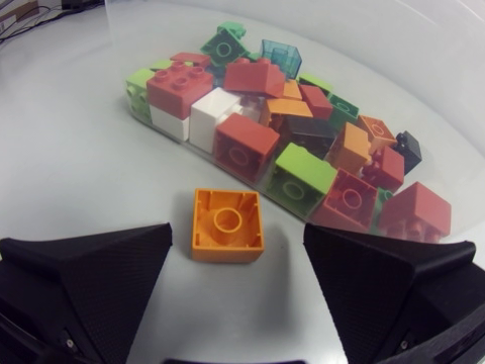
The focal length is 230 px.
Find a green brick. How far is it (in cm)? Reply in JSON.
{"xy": [302, 178], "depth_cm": 10.9}
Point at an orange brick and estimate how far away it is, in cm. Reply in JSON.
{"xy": [219, 213], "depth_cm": 10.6}
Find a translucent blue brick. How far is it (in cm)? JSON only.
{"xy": [282, 54], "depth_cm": 7.2}
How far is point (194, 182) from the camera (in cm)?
14.1
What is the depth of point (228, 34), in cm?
7.8
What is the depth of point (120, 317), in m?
0.056
